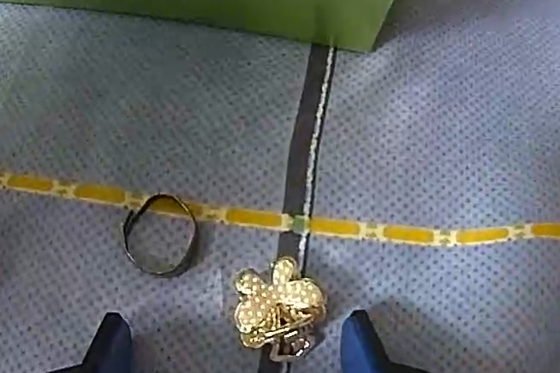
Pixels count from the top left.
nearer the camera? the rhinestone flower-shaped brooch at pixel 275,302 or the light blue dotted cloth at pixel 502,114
The rhinestone flower-shaped brooch.
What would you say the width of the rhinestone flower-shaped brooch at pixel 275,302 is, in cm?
About 2.3 centimeters.
